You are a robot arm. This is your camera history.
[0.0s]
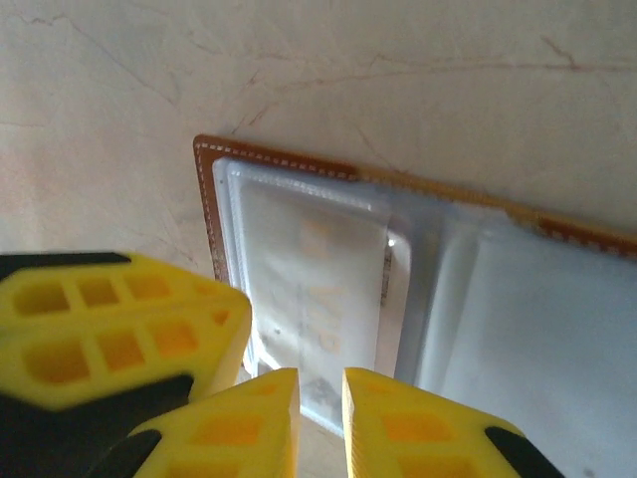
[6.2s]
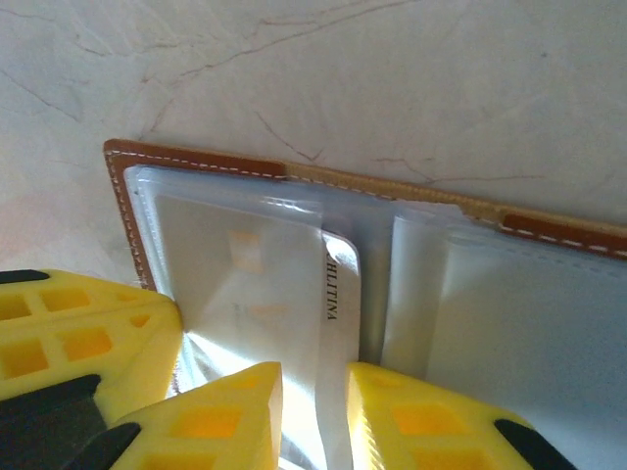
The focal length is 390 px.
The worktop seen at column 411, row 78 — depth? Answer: The worktop seen at column 411, row 78 has a depth from the camera of 6.2 cm.
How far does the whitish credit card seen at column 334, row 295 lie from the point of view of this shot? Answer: Looking through the camera, the whitish credit card seen at column 334, row 295 is about 8.4 cm away.
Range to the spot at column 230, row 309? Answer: The estimated depth of the spot at column 230, row 309 from the camera is 10.4 cm.
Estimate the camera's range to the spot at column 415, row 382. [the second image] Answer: The estimated depth of the spot at column 415, row 382 from the camera is 7.6 cm.
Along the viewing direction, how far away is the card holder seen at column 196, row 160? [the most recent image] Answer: The camera sees the card holder seen at column 196, row 160 at a depth of 9.4 cm.
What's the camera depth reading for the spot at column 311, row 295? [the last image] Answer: From the lens, the spot at column 311, row 295 is about 8.8 cm away.
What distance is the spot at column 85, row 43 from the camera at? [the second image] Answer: The estimated depth of the spot at column 85, row 43 from the camera is 10.0 cm.
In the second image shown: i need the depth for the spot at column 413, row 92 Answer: Looking through the camera, the spot at column 413, row 92 is about 6.3 cm away.
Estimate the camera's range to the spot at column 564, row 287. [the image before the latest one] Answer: The range from the camera to the spot at column 564, row 287 is 8.0 cm.
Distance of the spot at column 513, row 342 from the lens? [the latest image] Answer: The depth at the spot at column 513, row 342 is 7.0 cm.
